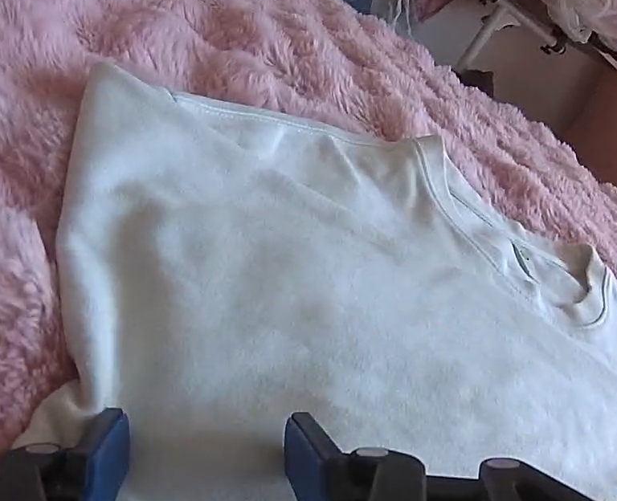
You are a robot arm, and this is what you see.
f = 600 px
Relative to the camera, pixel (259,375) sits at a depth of 7 inches.
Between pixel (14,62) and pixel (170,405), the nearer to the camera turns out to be pixel (170,405).
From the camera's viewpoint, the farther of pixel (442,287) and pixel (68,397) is pixel (442,287).
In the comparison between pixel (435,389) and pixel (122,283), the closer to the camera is pixel (122,283).
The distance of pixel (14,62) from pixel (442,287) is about 9 inches.
